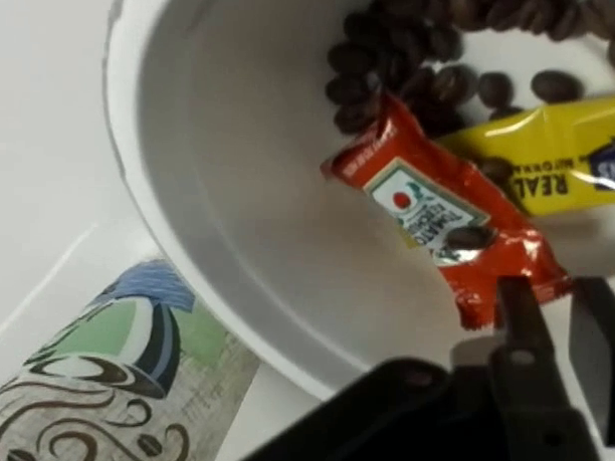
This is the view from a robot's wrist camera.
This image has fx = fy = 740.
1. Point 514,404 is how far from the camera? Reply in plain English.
Roughly 106 mm.
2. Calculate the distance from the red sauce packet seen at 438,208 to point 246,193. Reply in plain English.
~50 mm
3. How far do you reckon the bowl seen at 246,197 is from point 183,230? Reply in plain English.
Around 18 mm.
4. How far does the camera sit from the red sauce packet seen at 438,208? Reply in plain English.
About 177 mm from the camera.
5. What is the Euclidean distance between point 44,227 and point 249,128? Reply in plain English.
About 174 mm.
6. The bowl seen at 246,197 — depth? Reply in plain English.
Estimated at 194 mm.
